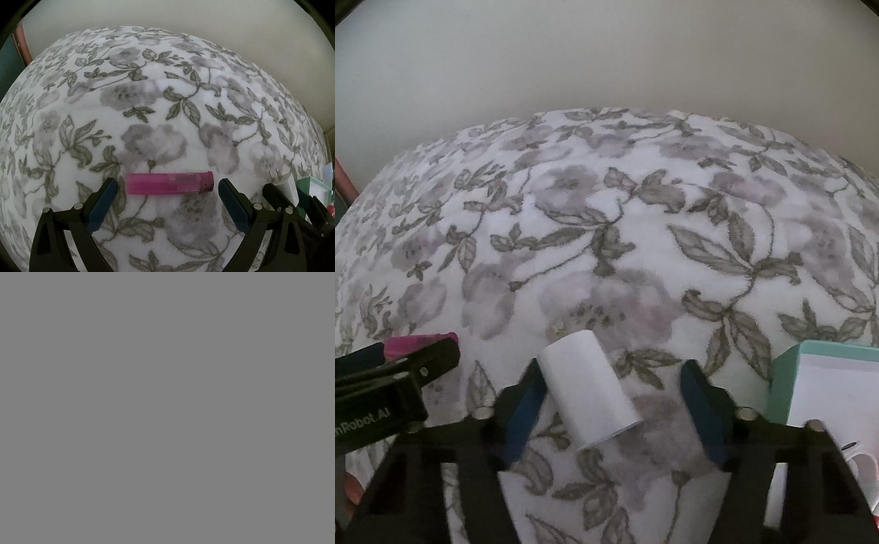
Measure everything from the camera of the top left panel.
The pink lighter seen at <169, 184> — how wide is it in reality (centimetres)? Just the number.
1.9
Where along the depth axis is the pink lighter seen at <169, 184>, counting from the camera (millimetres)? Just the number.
109
